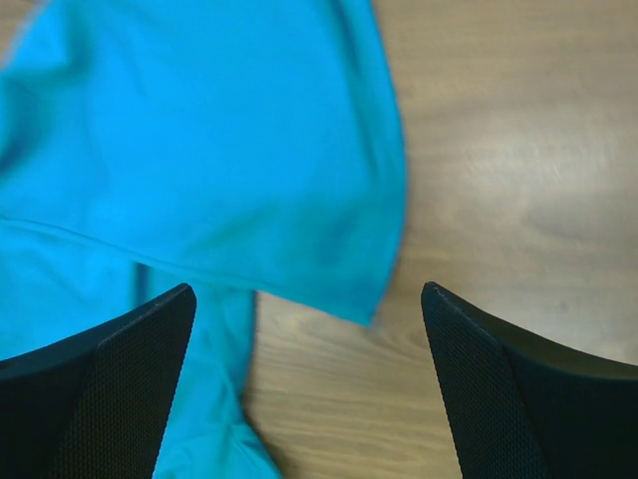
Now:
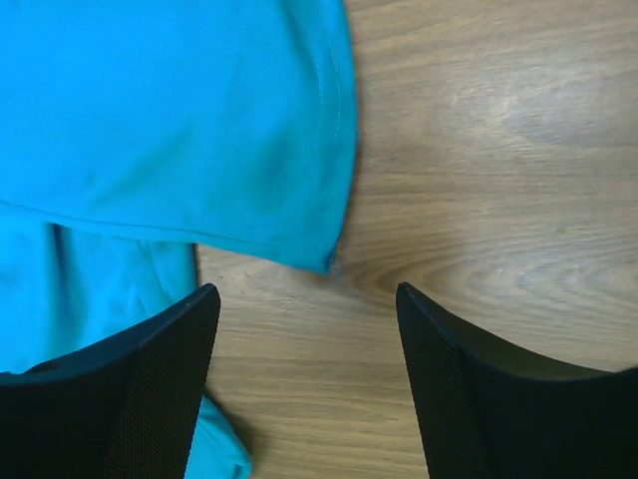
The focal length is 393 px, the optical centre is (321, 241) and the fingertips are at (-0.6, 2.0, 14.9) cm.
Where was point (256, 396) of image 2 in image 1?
[294, 429]
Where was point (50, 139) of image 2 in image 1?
[153, 197]
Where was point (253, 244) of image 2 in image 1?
[309, 296]
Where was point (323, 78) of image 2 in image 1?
[381, 171]
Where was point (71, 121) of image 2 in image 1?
[174, 185]
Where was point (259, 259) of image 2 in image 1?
[312, 309]
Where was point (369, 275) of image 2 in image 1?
[403, 331]
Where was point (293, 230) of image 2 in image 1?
[344, 287]
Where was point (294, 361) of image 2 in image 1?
[332, 399]
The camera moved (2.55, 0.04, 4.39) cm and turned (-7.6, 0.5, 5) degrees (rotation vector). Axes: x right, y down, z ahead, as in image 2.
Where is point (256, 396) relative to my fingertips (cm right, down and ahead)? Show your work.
Match in image 1: (294, 429)
Lens distortion: small
Corrected for the turn = (294, 429) rotated by (7.6, -0.5, -5) degrees = (305, 370)
Disparity in x = 305 - 256 = 49 px
Pixels from centre = 305 - 321 = -16 px
Depth = (focal length × move right - pixels from centre × move ahead) / disparity = (393 × 2.55 - (-16) × 4.39) / 49 = (1002.15 - (-70.24)) / 49 = 1072.39 / 49 = 21.9 cm
Right of the camera = (x - centre x) × depth / focal length = (256 - 321) × 21.9 / 393 = -3.6 cm
Down from the camera = (y - centre y) × depth / focal length = (396 - 241) × 21.9 / 393 = 8.6 cm
Offset = (right, down, depth) - fingertips = (-3.6, 8.6, 21.9) - (-0.6, 2.0, 14.9) = (-3.0, 6.6, 7.0) cm
Between the fingers? no
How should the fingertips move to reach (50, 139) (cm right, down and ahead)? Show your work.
Match in image 1: (153, 197)
Lens distortion: small
Corrected for the turn = (153, 197) rotated by (7.6, -0.5, -5) degrees = (140, 158)
Disparity in x = 140 - 50 = 90 px
Pixels from centre = 140 - 321 = -181 px
Depth = (focal length × move right - pixels from centre × move ahead) / disparity = (393 × 2.55 - (-181) × 4.39) / 90 = (1002.15 - (-794.59)) / 90 = 1796.74 / 90 = 20.0 cm
Right of the camera ≈ -14.0 cm
Down from the camera ≈ -5.3 cm
Offset = (right, down, depth) - fingertips = (-14.0, -5.3, 20.0) - (-0.6, 2.0, 14.9) = (-13.4, -7.3, 5.1) cm
Between the fingers? no
